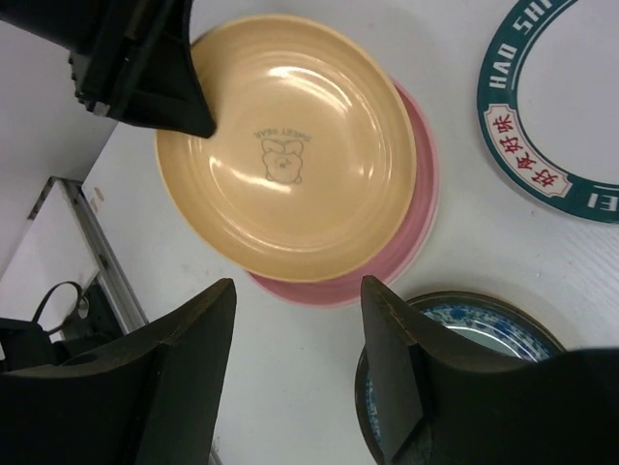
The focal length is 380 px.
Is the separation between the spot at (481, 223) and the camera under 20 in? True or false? True
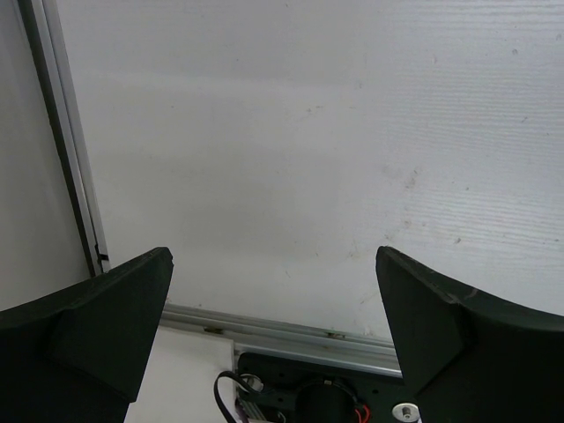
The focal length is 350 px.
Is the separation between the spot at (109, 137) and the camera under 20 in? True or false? True
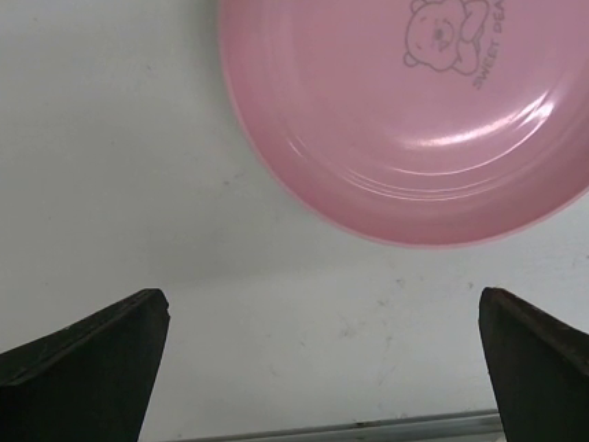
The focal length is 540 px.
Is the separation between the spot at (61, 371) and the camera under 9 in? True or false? True
